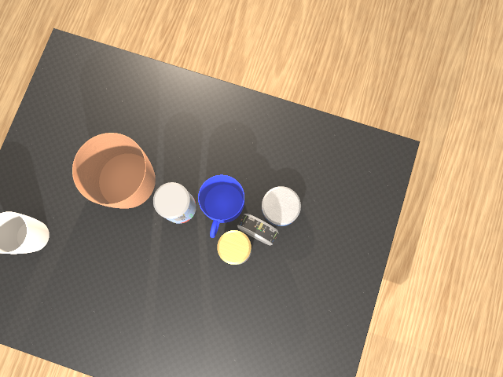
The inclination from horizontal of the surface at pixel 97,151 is 86 degrees.
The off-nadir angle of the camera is 10 degrees.
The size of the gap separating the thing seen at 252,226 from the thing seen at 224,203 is 0.7 centimetres.
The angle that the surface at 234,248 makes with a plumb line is 90 degrees.
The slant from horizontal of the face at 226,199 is 0 degrees.
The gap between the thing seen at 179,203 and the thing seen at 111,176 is 2.6 centimetres.
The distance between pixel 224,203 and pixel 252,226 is 11.8 centimetres.
